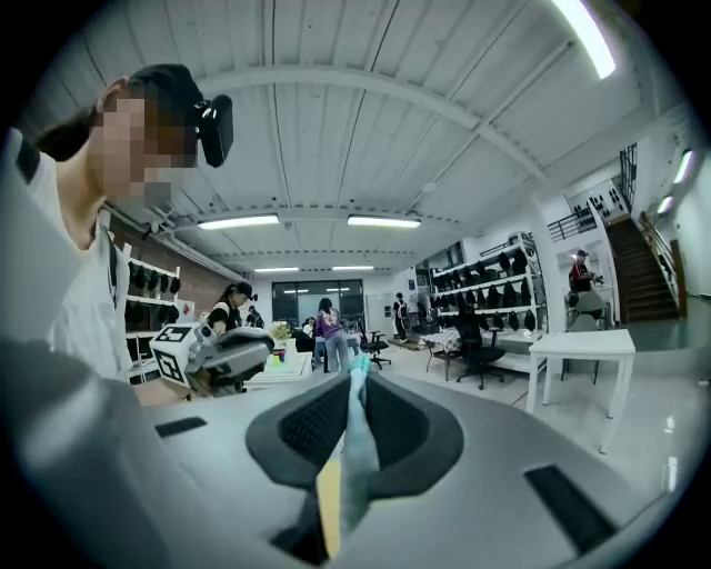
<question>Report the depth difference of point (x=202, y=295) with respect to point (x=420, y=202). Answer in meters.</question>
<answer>0.70</answer>
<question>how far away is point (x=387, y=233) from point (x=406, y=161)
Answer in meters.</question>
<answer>1.98</answer>
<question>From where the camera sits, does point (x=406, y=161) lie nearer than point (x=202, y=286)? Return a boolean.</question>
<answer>true</answer>
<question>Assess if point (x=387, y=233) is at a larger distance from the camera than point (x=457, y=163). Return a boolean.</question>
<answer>true</answer>
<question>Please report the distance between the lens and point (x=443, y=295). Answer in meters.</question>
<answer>3.23</answer>
